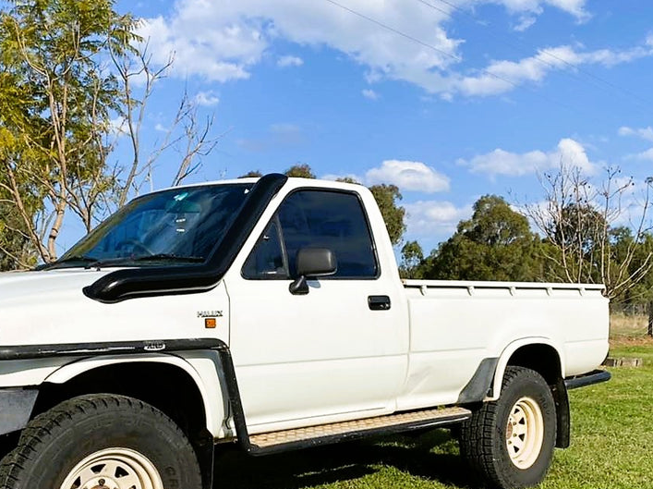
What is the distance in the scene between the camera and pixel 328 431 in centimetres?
426

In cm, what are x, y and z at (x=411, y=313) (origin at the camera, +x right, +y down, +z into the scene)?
(51, 42, 484)

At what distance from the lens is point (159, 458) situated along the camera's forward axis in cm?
346

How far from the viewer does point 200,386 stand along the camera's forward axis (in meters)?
3.69

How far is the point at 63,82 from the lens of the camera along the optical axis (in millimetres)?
11226

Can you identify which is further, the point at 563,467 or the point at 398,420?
the point at 563,467

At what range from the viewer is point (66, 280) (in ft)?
12.0

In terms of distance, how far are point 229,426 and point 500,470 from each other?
2240mm

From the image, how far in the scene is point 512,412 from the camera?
554 centimetres

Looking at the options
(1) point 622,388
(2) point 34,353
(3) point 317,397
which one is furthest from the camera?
(1) point 622,388

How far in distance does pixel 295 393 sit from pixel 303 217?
1022mm

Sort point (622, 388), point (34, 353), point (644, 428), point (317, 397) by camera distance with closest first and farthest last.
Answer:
point (34, 353)
point (317, 397)
point (644, 428)
point (622, 388)

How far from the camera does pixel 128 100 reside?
1063 cm

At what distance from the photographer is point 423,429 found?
498 centimetres

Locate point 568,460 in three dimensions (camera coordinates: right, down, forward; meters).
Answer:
(1.94, 1.75, 6.49)

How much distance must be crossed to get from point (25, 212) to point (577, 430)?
834 cm

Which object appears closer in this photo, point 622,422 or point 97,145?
point 622,422

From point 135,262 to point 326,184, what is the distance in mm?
1264

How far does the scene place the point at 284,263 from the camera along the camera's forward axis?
14.0 ft

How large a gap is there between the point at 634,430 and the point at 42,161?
349 inches

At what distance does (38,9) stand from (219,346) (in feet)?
30.4

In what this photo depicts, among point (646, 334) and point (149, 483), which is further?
point (646, 334)

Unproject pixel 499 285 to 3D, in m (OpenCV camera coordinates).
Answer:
(1.17, 0.29, 5.57)
